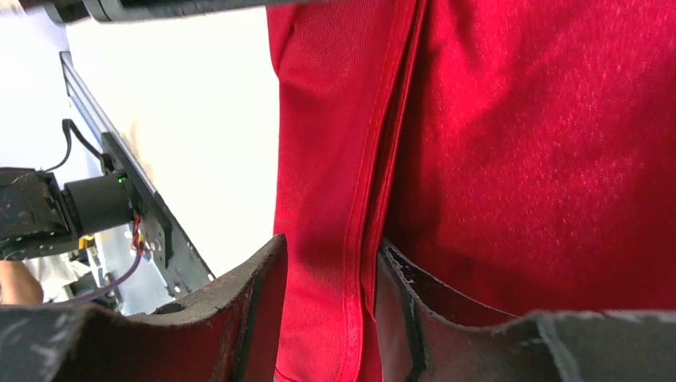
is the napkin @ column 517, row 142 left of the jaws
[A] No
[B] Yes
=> [A]
